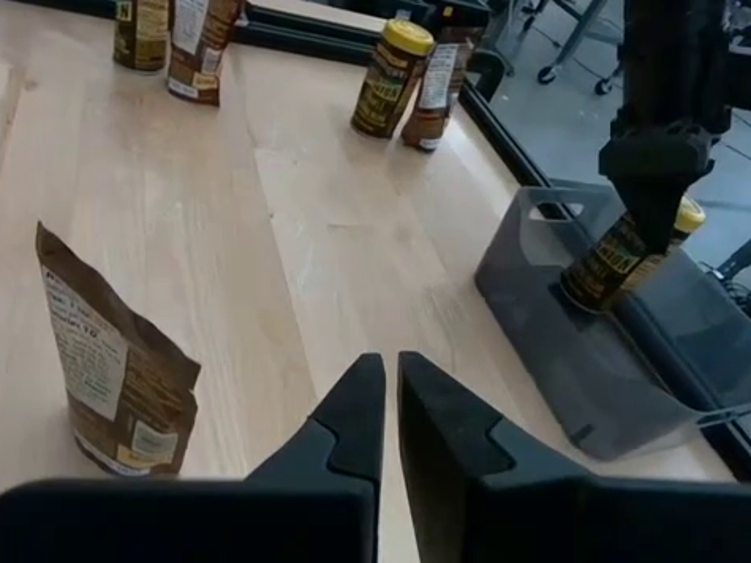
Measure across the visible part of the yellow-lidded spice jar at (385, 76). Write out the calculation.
Physical span ≈ 4.9 cm
Edge pixels: (368, 69), (413, 89)
Span in the image = √((413 - 368)² + (89 - 69)²) = 49 px
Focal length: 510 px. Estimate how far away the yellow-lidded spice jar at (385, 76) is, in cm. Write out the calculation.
Distance from the camera = focal length × physical span / span in the image = 510 × 4.9 / 49 = 51.0 cm
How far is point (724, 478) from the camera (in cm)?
36.2
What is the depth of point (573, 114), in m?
3.241
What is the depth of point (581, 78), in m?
3.681
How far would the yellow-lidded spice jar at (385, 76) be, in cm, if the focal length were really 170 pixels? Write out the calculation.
Distance from the camera = focal length × physical span / span in the image = 170 × 4.9 / 49 = 17.0 cm
